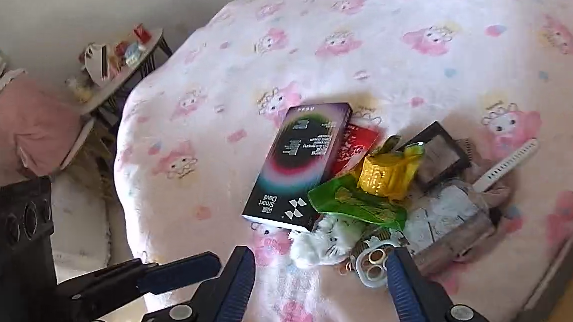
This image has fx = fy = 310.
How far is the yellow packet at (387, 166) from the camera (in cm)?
35.0
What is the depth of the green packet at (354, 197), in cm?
35.0
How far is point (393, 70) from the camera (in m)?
0.443
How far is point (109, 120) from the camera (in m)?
1.283
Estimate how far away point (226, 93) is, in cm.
54.1
